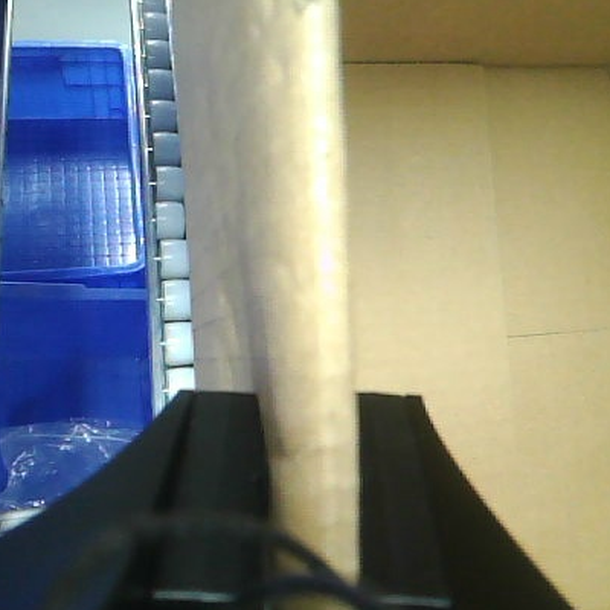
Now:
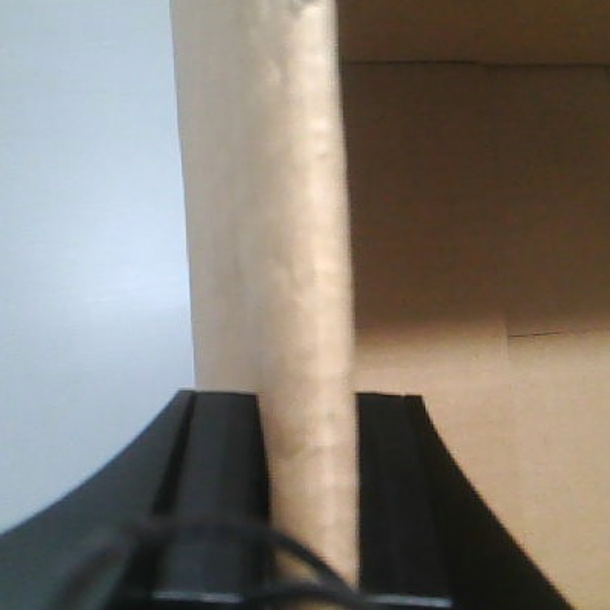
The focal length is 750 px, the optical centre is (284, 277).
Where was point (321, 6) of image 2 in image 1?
[324, 7]
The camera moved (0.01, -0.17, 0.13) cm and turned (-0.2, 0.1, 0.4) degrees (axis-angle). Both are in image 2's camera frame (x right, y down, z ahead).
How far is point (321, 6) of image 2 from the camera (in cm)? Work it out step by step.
Match in image 1: (324, 7)
Lens distortion: small
Corrected for the turn = (324, 7) rotated by (0.2, -0.1, -0.4) degrees = (321, 4)
Disparity in y = 4 - 6 = -2 px, too small to triangulate
Estimated depth: about 9.4 cm
